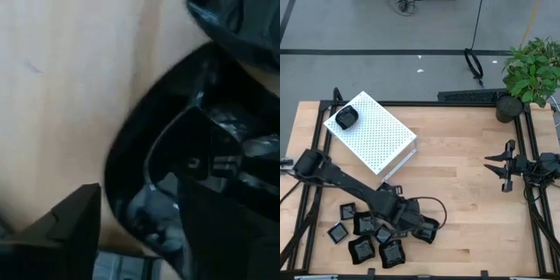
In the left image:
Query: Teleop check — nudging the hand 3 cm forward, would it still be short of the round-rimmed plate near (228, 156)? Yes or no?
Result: No.
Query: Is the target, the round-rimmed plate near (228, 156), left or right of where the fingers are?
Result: Right.
